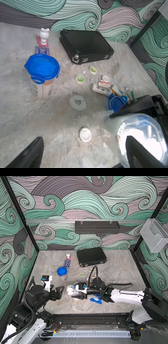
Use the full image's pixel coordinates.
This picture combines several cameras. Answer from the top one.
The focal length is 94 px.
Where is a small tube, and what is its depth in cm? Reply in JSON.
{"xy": [117, 91], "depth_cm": 48.7}
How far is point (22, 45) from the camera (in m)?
0.45
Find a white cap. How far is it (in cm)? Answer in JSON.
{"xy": [85, 134], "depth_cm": 34.7}
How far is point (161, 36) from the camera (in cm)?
70.6
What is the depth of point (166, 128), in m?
0.16
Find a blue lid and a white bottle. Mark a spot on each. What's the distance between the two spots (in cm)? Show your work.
Blue lid: at (116, 101), depth ≈ 44.2 cm
White bottle: at (101, 89), depth ≈ 45.4 cm
Offset across the image ≈ 8.7 cm
Depth offset = 45.4 − 44.2 = 1.2 cm
Straight-line distance = √(offset across the image² + depth offset²) = √(8.7² + 1.2²) = 8.8 cm
